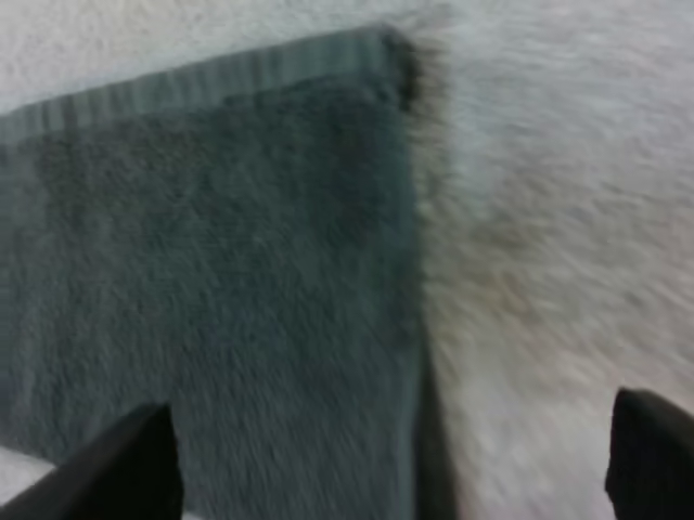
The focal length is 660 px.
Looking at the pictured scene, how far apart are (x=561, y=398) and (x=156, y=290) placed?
0.148 metres

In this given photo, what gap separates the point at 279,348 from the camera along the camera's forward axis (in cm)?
20.6

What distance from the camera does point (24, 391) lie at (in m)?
0.307

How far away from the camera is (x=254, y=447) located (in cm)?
21.9

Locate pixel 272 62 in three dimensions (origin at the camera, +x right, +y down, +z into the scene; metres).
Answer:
(-0.024, -0.060, 0.192)

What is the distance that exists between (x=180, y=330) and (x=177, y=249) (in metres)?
0.029

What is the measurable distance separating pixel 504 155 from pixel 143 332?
154mm

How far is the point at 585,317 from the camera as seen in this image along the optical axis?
14.9cm

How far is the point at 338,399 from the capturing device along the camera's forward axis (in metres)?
0.194

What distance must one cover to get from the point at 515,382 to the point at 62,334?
202mm

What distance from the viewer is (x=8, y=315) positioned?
0.307 metres

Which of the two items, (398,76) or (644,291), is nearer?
(644,291)

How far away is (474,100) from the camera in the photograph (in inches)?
6.24

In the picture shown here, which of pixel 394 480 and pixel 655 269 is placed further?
pixel 394 480

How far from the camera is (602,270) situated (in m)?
0.145

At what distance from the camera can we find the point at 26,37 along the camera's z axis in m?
0.264

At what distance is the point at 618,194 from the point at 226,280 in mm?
125

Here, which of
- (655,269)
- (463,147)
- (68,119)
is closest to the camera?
(655,269)

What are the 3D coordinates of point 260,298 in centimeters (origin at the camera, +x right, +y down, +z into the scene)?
(-3.0, 0.9, 20.8)

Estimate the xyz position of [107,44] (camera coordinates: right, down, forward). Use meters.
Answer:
(-0.087, -0.080, 0.236)

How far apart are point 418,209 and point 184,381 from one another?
0.115 m

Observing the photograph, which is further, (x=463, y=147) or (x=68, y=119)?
(x=68, y=119)

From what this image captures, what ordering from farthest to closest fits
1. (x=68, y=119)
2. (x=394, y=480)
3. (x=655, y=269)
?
1. (x=68, y=119)
2. (x=394, y=480)
3. (x=655, y=269)
